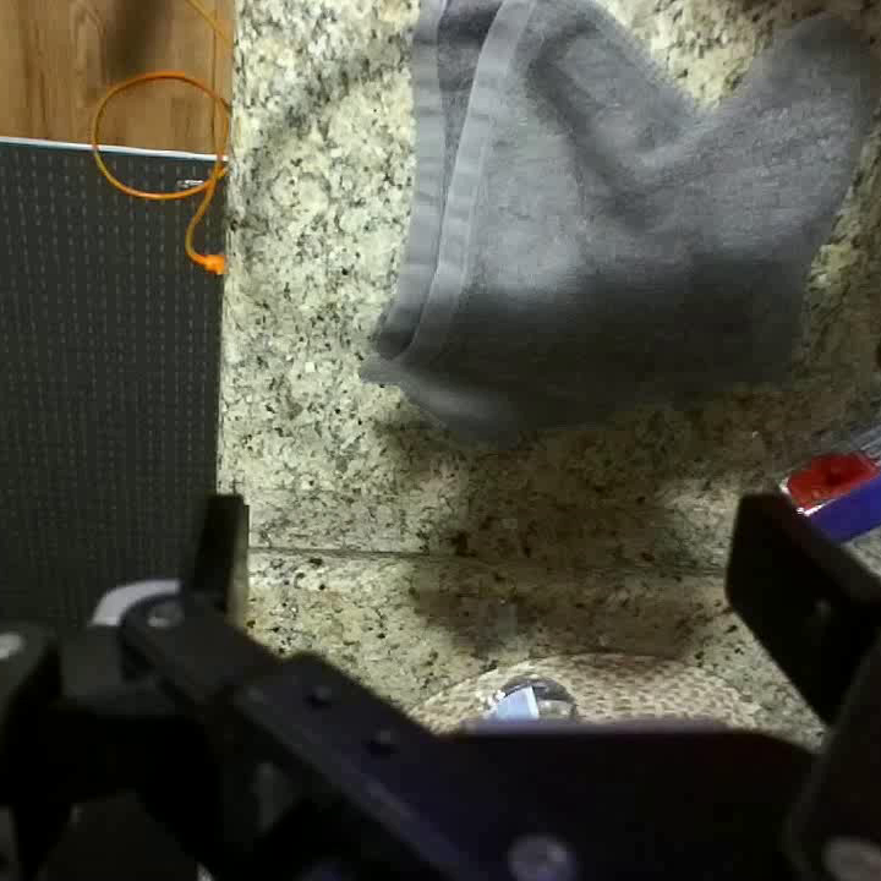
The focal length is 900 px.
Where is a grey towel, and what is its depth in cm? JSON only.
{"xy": [616, 234], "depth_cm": 62.4}
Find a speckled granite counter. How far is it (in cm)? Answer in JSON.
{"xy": [322, 426], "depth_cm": 71.4}
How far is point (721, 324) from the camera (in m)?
0.630
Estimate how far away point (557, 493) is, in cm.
76.4
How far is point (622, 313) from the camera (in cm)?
62.8
